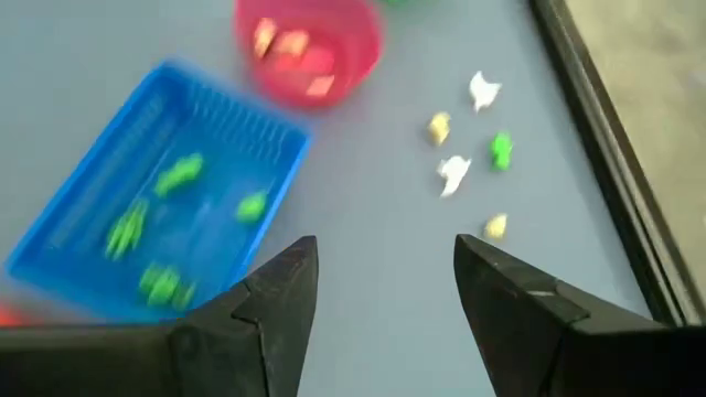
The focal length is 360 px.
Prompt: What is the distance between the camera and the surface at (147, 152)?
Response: Approximately 255 mm

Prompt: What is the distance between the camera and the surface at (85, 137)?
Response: Approximately 262 mm

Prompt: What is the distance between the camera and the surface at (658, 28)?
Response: Approximately 1783 mm

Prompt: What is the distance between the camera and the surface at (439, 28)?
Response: Approximately 372 mm

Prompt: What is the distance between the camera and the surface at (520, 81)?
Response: Approximately 378 mm

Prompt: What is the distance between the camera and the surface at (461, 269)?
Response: Approximately 100 mm

